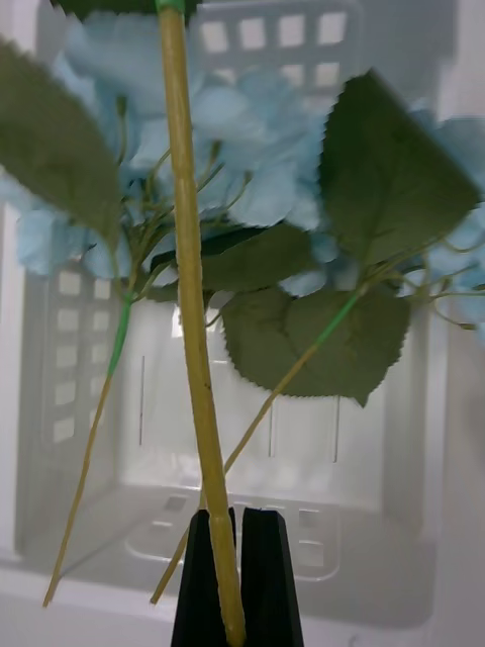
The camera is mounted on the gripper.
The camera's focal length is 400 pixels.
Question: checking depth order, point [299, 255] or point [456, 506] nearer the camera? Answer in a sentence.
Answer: In the comparison between point [299, 255] and point [456, 506], the closer to the camera is point [299, 255].

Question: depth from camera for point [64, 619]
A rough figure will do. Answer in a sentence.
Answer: Seen from the camera, point [64, 619] lies at a depth of 14 inches.

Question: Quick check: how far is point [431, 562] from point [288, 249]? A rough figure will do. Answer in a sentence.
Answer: Measured point to point, point [431, 562] and point [288, 249] are 8 inches apart.

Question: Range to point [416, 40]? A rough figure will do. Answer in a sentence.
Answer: Relative to the camera, point [416, 40] sits at a depth of 10 inches.

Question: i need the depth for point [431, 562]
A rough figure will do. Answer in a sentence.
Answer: From the look of it, point [431, 562] is 10 inches from the camera.

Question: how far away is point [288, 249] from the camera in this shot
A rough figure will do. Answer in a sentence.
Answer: Along the camera's viewing axis, point [288, 249] is 10 inches out.

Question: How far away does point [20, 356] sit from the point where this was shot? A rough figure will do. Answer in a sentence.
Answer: The estimated depth of point [20, 356] from the camera is 9 inches.

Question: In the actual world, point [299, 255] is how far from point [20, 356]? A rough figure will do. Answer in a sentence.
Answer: The direct distance between point [299, 255] and point [20, 356] works out to 7 inches.

